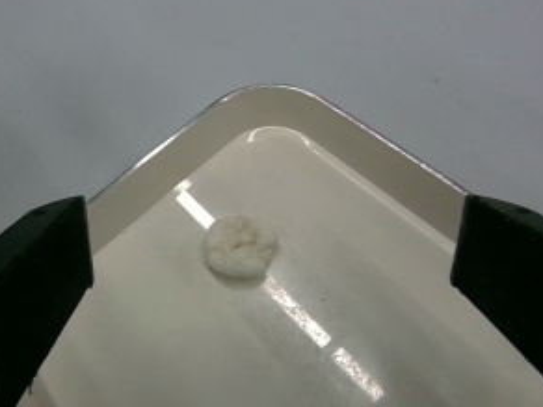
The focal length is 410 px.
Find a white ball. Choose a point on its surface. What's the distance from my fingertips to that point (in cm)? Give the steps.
Where the fingertips would meet: pixel (265, 207), depth ≈ 11.2 cm
White ball: pixel (240, 244), depth ≈ 13.5 cm
Ahead = object depth − fingertip depth = 13.5 − 11.2 = 2.3 cm
Right of the fingertips ≈ -0.6 cm
Down from the fingertips ≈ 1.4 cm
Total distance = √(ahead² + right² + down²) = √(2.3² + (-0.6)² + 1.4²) = 2.8 cm
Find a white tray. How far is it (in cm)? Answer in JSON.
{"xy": [356, 331], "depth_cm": 12.6}
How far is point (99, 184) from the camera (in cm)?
17.0
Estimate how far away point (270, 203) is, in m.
0.15
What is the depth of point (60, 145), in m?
0.18
